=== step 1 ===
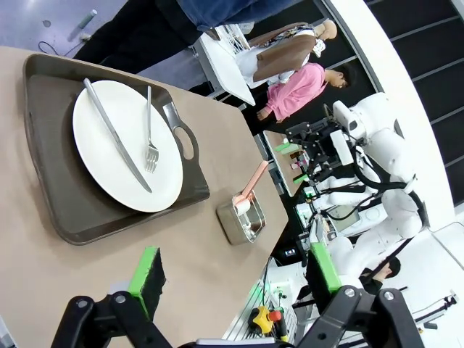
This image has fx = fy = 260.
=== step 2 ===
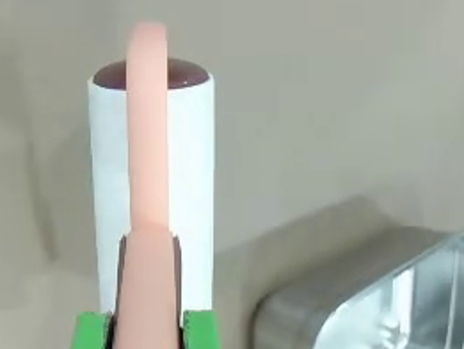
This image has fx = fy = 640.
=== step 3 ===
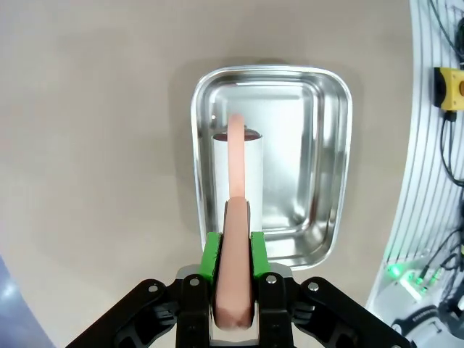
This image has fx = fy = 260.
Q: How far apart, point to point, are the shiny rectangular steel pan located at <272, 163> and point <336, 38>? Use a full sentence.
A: Taking depth into account, the shiny rectangular steel pan located at <272, 163> and point <336, 38> are 0.15 m apart.
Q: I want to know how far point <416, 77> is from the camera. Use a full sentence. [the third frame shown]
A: Seen from the camera, point <416, 77> lies at a depth of 0.38 m.
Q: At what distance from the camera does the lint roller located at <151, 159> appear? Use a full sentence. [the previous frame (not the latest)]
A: Relative to the camera, the lint roller located at <151, 159> sits at a depth of 0.18 m.
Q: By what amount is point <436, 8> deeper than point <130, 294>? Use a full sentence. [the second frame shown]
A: Along the viewing axis, point <436, 8> lies beyond point <130, 294> by 0.31 m.
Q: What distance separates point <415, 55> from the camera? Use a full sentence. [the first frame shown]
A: The image puts point <415, 55> at a depth of 3.04 m.
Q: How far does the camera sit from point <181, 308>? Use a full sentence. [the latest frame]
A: Relative to the camera, point <181, 308> sits at a depth of 0.09 m.
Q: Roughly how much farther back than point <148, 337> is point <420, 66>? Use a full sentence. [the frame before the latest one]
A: Point <420, 66> is farther from the camera than point <148, 337> by 0.32 m.
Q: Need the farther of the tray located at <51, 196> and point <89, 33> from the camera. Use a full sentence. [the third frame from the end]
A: As for the tray located at <51, 196> and point <89, 33>, the farther away is point <89, 33>.
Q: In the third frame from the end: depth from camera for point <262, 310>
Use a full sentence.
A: Relative to the camera, point <262, 310> sits at a depth of 0.85 m.
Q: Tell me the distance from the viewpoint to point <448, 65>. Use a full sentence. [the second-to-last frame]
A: Along the camera's viewing axis, point <448, 65> is 0.48 m out.
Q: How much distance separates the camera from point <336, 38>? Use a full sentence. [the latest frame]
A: Judging by eye, point <336, 38> is 0.22 m from the camera.
